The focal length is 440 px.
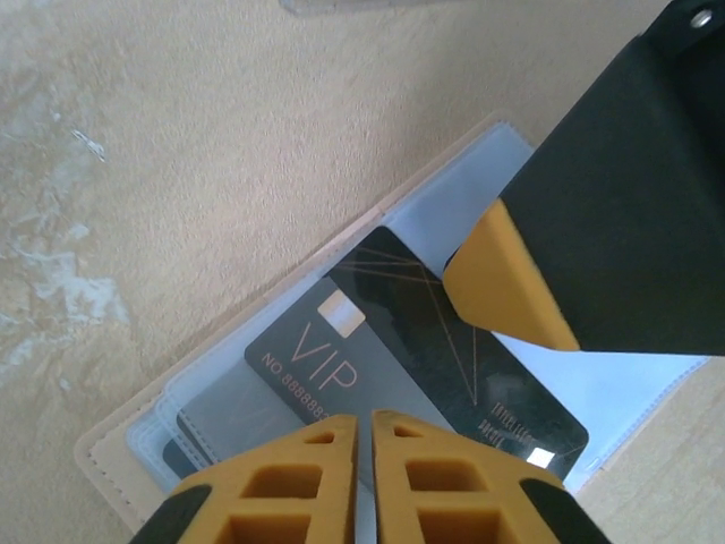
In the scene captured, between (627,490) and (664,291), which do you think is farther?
(627,490)

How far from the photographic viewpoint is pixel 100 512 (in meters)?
0.108

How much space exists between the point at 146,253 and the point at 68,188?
0.028 meters

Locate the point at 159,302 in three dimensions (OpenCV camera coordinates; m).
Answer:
(-0.054, 0.009, 0.120)

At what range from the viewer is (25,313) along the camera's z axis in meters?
0.113

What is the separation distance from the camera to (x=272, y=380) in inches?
4.70

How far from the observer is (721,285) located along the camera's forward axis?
2.67 inches

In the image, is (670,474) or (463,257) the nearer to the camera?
(463,257)

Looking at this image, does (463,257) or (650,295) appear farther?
(463,257)

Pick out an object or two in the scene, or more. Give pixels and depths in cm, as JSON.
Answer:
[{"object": "black card", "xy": [363, 351], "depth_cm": 12.4}, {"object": "card holder", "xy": [442, 204], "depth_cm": 13.9}]

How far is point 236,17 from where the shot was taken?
140 mm

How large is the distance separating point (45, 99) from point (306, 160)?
7.5cm

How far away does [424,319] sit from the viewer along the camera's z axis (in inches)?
5.06

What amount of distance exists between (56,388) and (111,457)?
0.023m

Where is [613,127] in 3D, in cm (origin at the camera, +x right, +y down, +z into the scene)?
(4.3, -2.4, 7.3)

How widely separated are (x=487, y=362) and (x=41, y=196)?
133 millimetres

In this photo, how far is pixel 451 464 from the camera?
0.230 ft

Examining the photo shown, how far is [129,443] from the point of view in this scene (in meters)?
0.112
